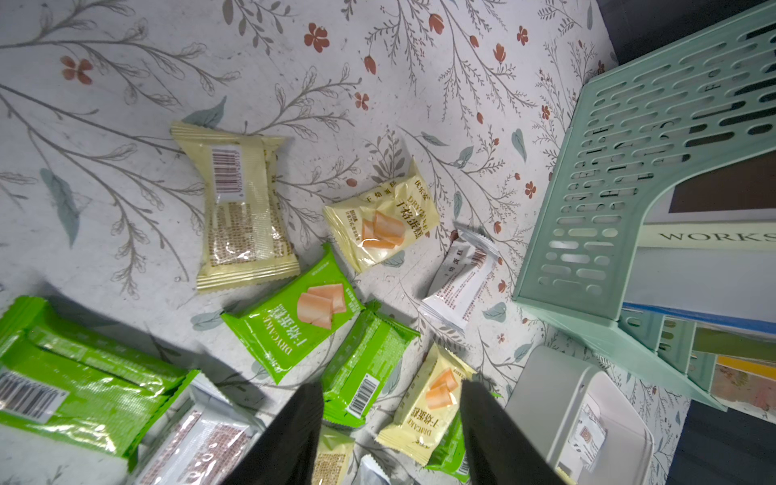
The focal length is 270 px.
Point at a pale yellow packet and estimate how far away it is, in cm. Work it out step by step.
Position in the image: (424, 416)
Edge pixels: (406, 392), (452, 419)
Size in pixels = √((452 − 406)² + (419 − 392)²) = 53 px
Actual size ≈ 4.5 cm
Distance from the camera = focal length × actual size ÷ size in pixels = 270 × 4.5 ÷ 53 = 22.9 cm
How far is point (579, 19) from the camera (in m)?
0.312
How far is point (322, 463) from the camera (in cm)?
17.9
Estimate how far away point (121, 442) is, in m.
0.133
